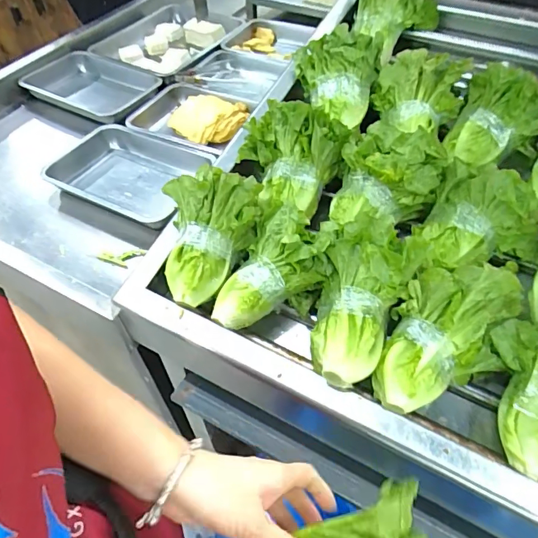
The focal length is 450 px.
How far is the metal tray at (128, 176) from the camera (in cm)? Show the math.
Edge pixels: (46, 167), (169, 218)
Physical size ≈ 28.2 cm
Size in the image = sqrt((169 - 46)^2 + (218 - 167)^2) = 133 px
Depth = focal length * physical size / size in the image = 450 * 28.2 / 133 = 95.4 cm
